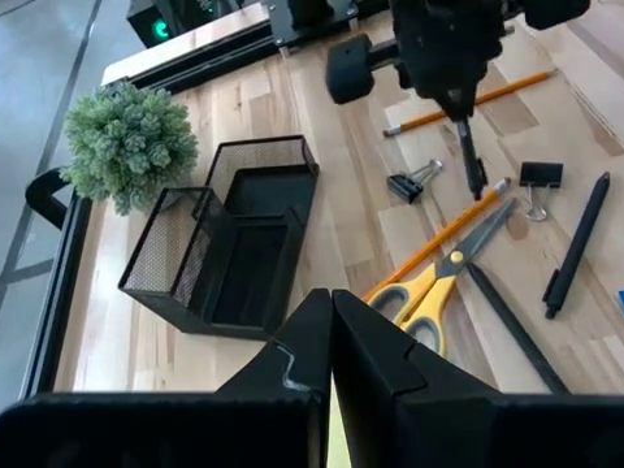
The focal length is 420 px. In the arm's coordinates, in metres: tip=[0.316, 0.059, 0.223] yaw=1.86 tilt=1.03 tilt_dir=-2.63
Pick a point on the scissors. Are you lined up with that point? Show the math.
Scissors: pixel (416, 297)
Where the gripper would land if lowered straight down: (432, 458)
Offset right in the picture ≈ 0.009 m, after correcting for the viewing angle (in raw pixels, the point is left of the landing spot)
Offset up in the picture ≈ 0.118 m
Picture right, in the arm's axes = (cos(yaw), sin(yaw)) = (cos(1.86), sin(1.86)) = (-0.285, 0.958)
Picture up, in the arm's axes = (-sin(yaw), cos(yaw)) = (-0.958, -0.285)
Move = offset right × picture right + offset up × picture up = 0.009 × (-0.285, 0.958) + 0.118 × (-0.958, -0.285) = (-0.116, -0.025) m
Target = tip + move = (0.316, 0.059) + (-0.116, -0.025) = (0.200, 0.034) m
Distance to move = √((-0.116)² + (-0.025)²) = 0.119 m
Lined up (within 0.02 m)? 0.119 ≥ 0.02, so no
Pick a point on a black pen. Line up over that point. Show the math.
Black pen: pixel (563, 273)
Where the gripper would land if lowered straight down: (432, 458)
Offset right in the picture ≈ 0.120 m
Offset up in the picture ≈ 0.120 m
Picture right, in the arm's axes = (cos(yaw), sin(yaw)) = (cos(1.86), sin(1.86)) = (-0.285, 0.958)
Picture up, in the arm's axes = (-sin(yaw), cos(yaw)) = (-0.958, -0.285)
Move = offset right × picture right + offset up × picture up = 0.120 × (-0.285, 0.958) + 0.120 × (-0.958, -0.285) = (-0.149, 0.081) m
Target = tip + move = (0.316, 0.059) + (-0.149, 0.081) = (0.167, 0.140) m
Distance to move = √((-0.149)² + 0.081²) = 0.170 m
Lined up to begin with (within 0.02 m)? 0.170 ≥ 0.02, so no
